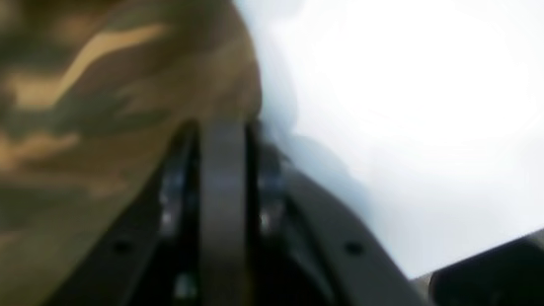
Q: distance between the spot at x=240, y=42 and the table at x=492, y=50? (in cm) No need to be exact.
6 centimetres
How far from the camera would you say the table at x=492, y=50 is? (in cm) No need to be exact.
13 centimetres
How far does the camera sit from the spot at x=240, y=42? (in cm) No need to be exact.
13 centimetres
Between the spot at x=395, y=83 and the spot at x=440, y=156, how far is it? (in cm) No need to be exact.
2 centimetres
